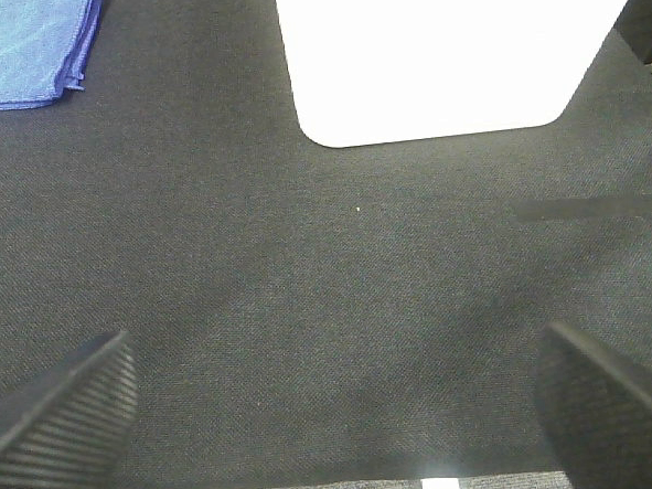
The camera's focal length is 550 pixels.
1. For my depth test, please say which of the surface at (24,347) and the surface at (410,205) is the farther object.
surface at (410,205)
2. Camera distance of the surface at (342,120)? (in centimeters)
41.8
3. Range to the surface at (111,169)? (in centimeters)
43.5
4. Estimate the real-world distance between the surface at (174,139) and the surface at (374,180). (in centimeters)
16.7
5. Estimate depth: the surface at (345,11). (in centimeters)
32.5
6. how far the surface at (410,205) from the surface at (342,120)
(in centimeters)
8.3
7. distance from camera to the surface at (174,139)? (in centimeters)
45.2
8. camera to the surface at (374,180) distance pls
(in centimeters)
42.8
